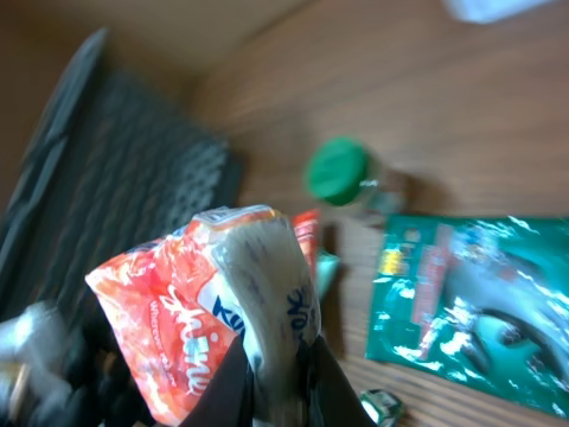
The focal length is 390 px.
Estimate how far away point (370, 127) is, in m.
0.468
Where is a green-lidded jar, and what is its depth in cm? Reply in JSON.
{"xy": [350, 182], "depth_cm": 34.3}
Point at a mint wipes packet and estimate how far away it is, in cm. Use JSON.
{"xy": [518, 306], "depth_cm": 27.1}
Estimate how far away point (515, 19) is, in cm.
37.3
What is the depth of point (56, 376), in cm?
32.7
